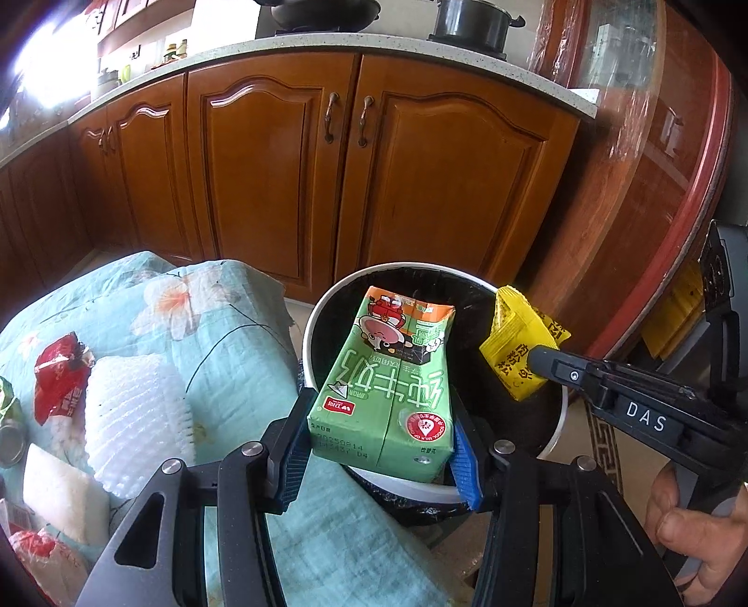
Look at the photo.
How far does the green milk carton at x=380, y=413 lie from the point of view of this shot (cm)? 9.5 centimeters.
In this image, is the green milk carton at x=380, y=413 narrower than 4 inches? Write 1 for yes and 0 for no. 1
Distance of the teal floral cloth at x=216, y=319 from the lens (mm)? 220 millimeters.
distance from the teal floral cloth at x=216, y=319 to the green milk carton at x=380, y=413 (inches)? 7.4 inches.
